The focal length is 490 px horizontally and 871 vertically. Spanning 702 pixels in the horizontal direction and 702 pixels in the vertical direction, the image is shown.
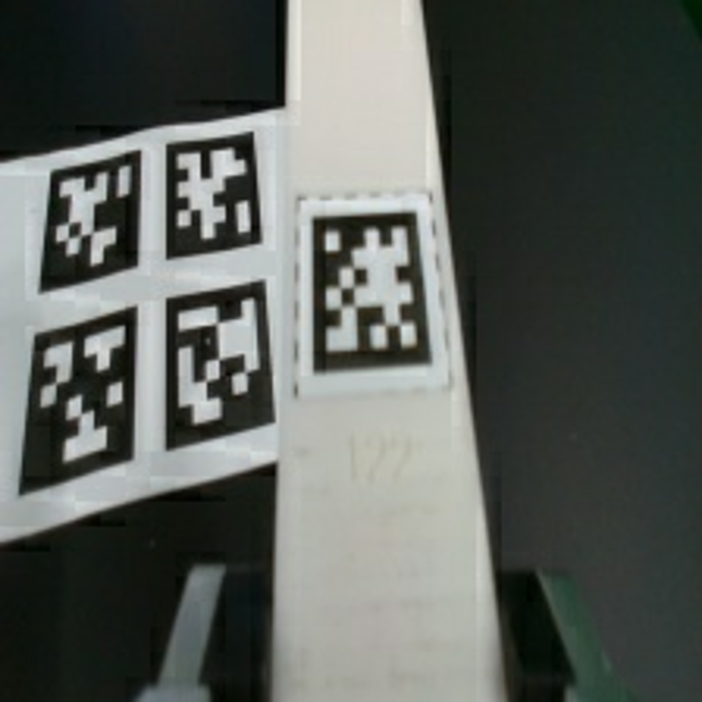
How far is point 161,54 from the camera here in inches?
11.71

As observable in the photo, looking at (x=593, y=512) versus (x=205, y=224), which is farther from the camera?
(x=205, y=224)

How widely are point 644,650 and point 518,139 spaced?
6.34 inches

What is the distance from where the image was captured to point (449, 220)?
26.3 cm

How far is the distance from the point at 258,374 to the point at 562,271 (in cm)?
15.6

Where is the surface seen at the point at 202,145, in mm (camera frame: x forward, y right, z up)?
(273, -85, 62)

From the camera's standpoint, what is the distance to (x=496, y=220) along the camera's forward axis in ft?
0.866

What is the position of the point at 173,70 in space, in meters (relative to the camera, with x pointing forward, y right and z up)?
(0.293, -0.107, 0.091)

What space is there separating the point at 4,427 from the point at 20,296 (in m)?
0.041

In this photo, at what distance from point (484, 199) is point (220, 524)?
0.165m

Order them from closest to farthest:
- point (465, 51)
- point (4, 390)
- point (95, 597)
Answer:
point (95, 597) < point (4, 390) < point (465, 51)

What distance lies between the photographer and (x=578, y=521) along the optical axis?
8.35 inches

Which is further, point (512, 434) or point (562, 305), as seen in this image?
point (562, 305)

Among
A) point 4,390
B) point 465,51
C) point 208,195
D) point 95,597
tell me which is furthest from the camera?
point 465,51

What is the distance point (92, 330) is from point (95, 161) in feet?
0.211

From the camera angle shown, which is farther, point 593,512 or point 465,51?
point 465,51

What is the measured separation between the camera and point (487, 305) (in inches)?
9.69

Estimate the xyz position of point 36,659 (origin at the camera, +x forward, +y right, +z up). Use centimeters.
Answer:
(18.8, -12.1, -6.7)

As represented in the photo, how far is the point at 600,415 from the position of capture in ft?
0.751

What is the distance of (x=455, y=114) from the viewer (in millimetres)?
288

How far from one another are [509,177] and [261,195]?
0.135 meters

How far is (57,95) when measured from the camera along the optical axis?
0.284m

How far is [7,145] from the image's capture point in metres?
0.271
